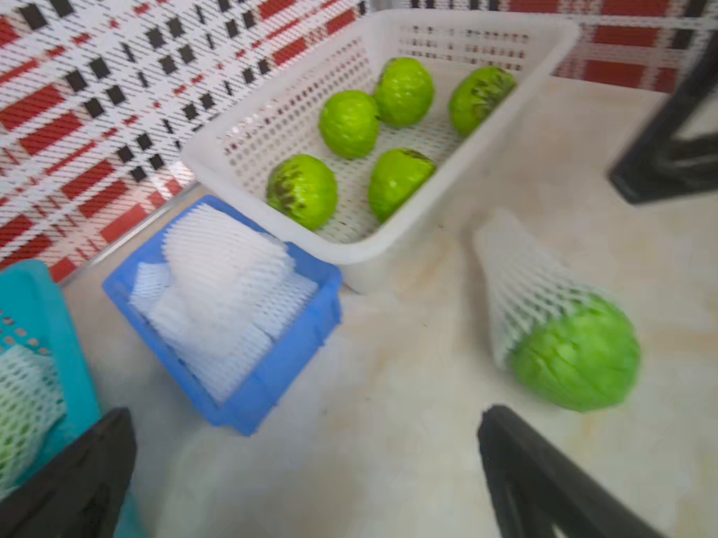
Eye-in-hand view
To get my fingers lined up with the white basket at column 267, row 129, which way and how far do I move sideways, in inches? Roughly 1.9in left for the white basket at column 267, row 129.
lateral delta fingertips to the blue tray at column 246, row 407
Report lengths in inches. Close to 1.6in left.
How far am I from the green custard apple at column 303, row 182, measured at the fingertips, in inches? It measures 10.1in.
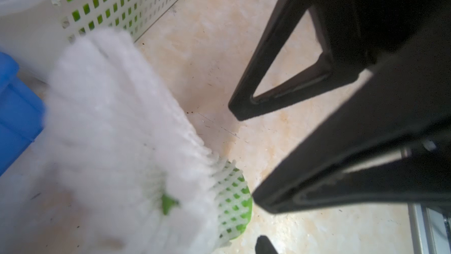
To get my fingers lined up with the white basket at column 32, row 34, which way and how far do I move sideways, in inches? Roughly 5.4in left for the white basket.
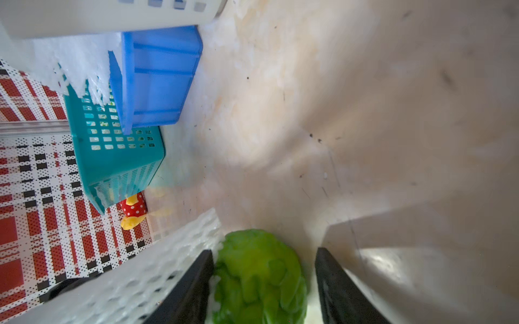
To get my fingers lined up with the white basket at column 90, row 18, which way and how far do I move sideways, in inches? Roughly 3.4in left for the white basket at column 90, row 18.
